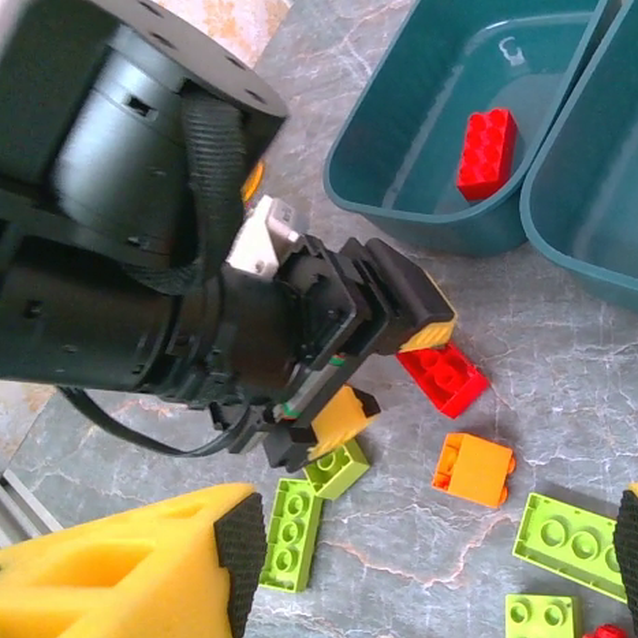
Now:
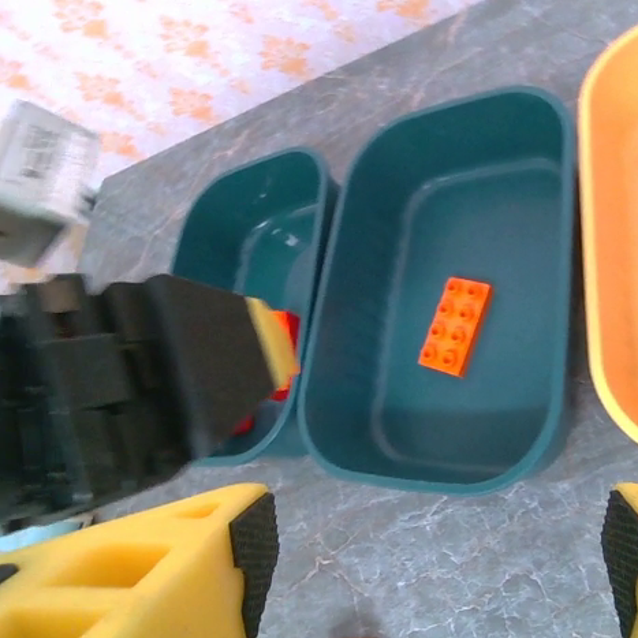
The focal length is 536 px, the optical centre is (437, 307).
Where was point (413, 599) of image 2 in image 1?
[567, 427]
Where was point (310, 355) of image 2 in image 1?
[554, 137]
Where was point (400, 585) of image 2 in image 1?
[556, 410]
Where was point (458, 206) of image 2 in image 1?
out of view
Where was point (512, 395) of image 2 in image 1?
out of view
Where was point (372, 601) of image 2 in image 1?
[517, 416]
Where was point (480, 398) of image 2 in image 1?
out of view
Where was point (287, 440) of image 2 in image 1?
[490, 222]
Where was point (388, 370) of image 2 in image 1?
[608, 199]
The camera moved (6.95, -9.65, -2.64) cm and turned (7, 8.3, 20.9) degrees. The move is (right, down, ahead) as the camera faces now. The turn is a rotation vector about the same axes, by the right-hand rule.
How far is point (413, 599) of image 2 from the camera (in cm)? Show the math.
Match in image 1: (567, 427)
Lens distortion: small
Corrected for the turn = (567, 427) rotated by (-7, -8.3, -20.9) degrees = (537, 451)
Parallax in y = 451 - 599 = -148 px
Pixels from centre = 451 - 307 = 144 px
Depth = (focal length * move down - pixels from centre * move ahead) / parallax = (536 * (-9.65) - 144 * (-2.64)) / (-148) = (-5172.4 - (-380.16)) / (-148) = -4792.24 / (-148) = 32.4 cm
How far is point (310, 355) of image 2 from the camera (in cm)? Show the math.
Match in image 1: (554, 137)
Lens distortion: small
Corrected for the turn = (554, 137) rotated by (-7, -8.3, -20.9) degrees = (420, 192)
Parallax in y = 192 - 355 = -163 px
Pixels from centre = 192 - 307 = -115 px
Depth = (focal length * move down - pixels from centre * move ahead) / parallax = (536 * (-9.65) - (-115) * (-2.64)) / (-163) = (-5172.4 - 303.6) / (-163) = -5476 / (-163) = 33.6 cm
